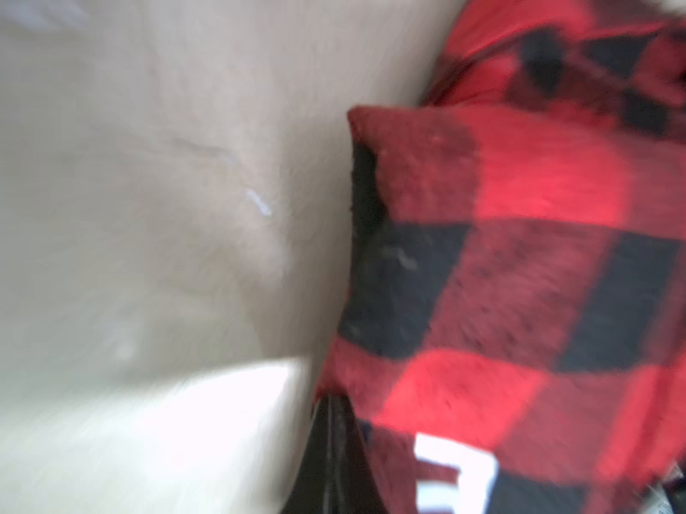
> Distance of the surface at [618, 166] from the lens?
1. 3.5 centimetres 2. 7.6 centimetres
2
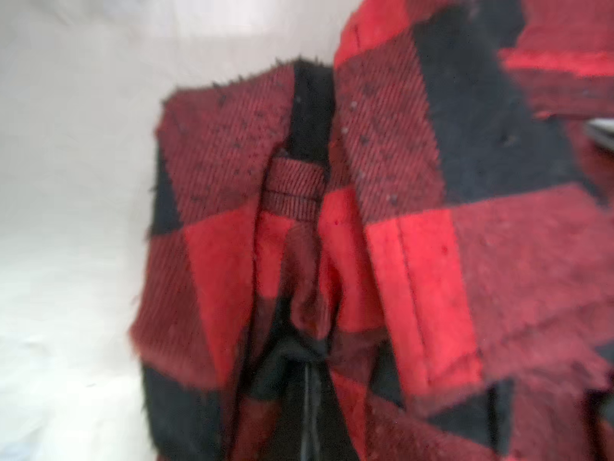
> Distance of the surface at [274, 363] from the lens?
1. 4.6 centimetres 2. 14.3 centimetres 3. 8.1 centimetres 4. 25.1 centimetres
3
